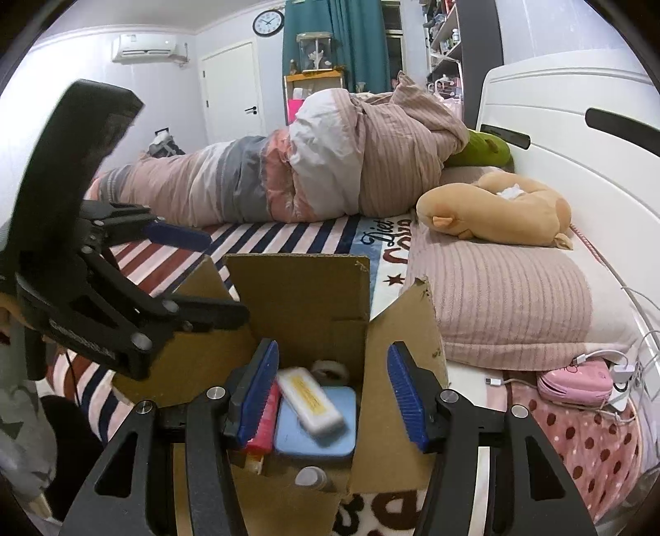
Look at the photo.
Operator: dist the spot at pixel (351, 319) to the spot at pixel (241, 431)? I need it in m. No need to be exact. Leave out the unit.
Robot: 0.18
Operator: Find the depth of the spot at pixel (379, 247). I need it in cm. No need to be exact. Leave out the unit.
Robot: 55
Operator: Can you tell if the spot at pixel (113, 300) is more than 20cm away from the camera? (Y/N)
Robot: N
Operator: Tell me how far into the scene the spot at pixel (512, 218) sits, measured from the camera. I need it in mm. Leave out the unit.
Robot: 343
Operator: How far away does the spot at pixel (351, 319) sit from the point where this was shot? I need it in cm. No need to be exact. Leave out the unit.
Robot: 23
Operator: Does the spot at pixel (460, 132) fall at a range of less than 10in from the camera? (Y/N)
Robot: N
